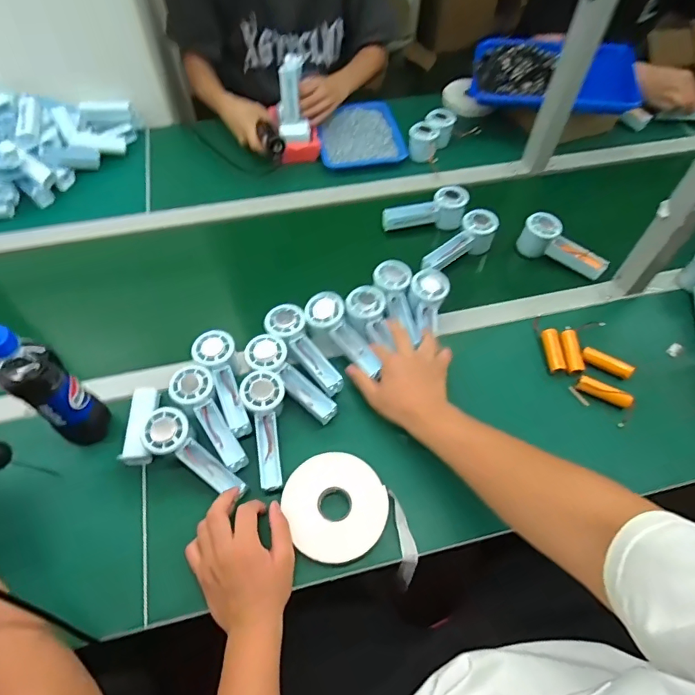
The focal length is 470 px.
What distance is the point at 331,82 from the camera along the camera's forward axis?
1.005 meters

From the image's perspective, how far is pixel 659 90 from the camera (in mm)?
1077

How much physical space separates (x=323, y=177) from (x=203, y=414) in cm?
62.0

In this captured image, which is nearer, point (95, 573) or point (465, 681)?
point (465, 681)

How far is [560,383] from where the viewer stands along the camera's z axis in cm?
69.6

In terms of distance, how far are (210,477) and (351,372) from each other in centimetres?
23.4

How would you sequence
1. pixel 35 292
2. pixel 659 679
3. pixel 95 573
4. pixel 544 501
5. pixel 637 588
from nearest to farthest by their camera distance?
pixel 659 679 → pixel 637 588 → pixel 544 501 → pixel 95 573 → pixel 35 292

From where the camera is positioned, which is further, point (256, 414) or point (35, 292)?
point (35, 292)

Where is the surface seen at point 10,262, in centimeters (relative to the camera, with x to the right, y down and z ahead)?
(-95.2, -24.0, 132.0)

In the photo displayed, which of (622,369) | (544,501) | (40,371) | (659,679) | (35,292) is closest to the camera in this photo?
(659,679)

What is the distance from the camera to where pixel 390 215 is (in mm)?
859

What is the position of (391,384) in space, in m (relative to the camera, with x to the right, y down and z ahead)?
(0.060, 0.050, 0.633)

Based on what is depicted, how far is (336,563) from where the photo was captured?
54.5 centimetres

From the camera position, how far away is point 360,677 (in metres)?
0.598

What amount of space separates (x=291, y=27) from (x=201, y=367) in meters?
0.846

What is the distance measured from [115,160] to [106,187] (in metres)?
0.061

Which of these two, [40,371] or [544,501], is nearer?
[544,501]

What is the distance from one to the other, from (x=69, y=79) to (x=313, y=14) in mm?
601

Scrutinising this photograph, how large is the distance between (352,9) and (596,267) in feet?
2.565

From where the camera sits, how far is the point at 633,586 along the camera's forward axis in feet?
1.152

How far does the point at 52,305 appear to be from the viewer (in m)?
1.447

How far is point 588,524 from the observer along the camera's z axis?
434mm

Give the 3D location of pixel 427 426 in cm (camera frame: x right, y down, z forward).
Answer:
(9.9, 9.8, 58.2)
